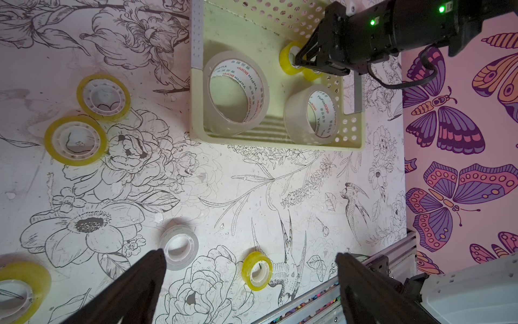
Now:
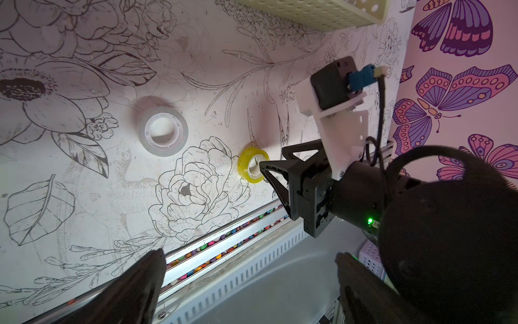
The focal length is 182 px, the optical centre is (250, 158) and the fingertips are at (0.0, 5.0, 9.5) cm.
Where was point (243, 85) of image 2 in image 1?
[247, 199]
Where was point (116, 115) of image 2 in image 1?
[145, 235]
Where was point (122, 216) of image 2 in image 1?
out of view
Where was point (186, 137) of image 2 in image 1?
[197, 249]
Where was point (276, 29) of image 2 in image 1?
[275, 154]
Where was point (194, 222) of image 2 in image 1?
out of view
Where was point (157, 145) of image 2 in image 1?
[172, 260]
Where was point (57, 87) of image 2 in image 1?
[111, 220]
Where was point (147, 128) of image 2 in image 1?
[167, 246]
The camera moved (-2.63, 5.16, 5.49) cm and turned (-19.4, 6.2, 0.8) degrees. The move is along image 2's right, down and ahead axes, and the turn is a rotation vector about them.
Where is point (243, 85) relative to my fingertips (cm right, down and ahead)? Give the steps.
Match in image 1: (247, 199)
Lens distortion: small, but non-square pixels can throw off triangulation
Depth by eye ≈ 23.9 cm
Right of the camera ≈ -0.9 cm
Down from the camera ≈ -9.1 cm
Offset = (right, down, depth) − fingertips = (-0.9, -9.1, 23.9) − (0.0, 5.0, 9.5) = (-0.9, -14.1, 14.4) cm
Is that point where the fingertips would close? no
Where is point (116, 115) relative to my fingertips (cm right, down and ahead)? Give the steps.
Match in image 1: (145, 235)
Lens distortion: small, but non-square pixels can throw off triangulation
Depth by eye ≈ 16.9 cm
Right of the camera ≈ -12.4 cm
Down from the camera ≈ -3.8 cm
Offset = (right, down, depth) − fingertips = (-12.4, -3.8, 16.9) − (0.0, 5.0, 9.5) = (-12.4, -8.8, 7.4) cm
Is that point where the fingertips would close? no
